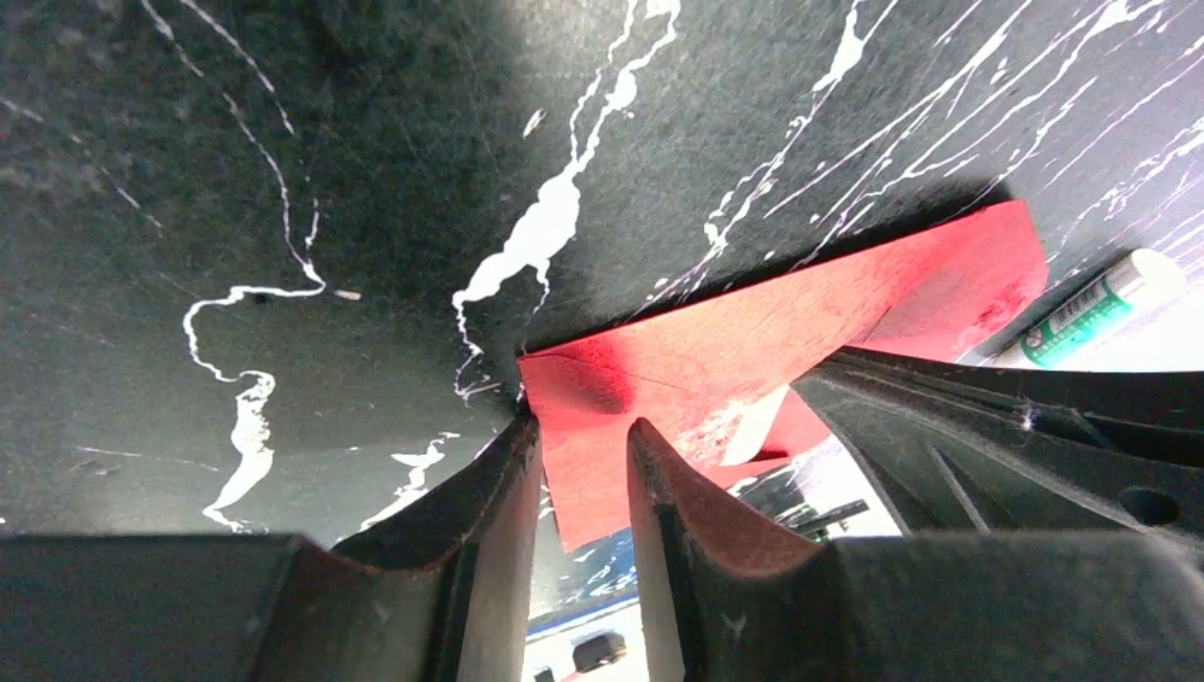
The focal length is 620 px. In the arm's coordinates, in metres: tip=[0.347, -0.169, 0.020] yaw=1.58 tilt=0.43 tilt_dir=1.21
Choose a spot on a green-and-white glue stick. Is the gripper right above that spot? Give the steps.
Green-and-white glue stick: pixel (1143, 283)
Spot straight below the gripper: (580, 417)
Offset right in the picture ≈ 0.226 m
Offset up in the picture ≈ -0.046 m, after correcting for the viewing angle (in raw pixels, the point is above the landing spot)
Picture right, in the arm's axes = (cos(yaw), sin(yaw)) = (cos(1.58), sin(1.58)) = (-0.009, 1.000)
Picture up, in the arm's axes = (-sin(yaw), cos(yaw)) = (-1.000, -0.009)
Move = offset right × picture right + offset up × picture up = 0.226 × (-0.009, 1.000) + (-0.046) × (-1.000, -0.009) = (0.044, 0.226) m
New position = tip + move = (0.347, -0.169) + (0.044, 0.226) = (0.391, 0.057) m
Distance to move = √(0.044² + 0.226²) = 0.230 m
Lined up (within 0.02 m)? 0.230 ≥ 0.02, so no
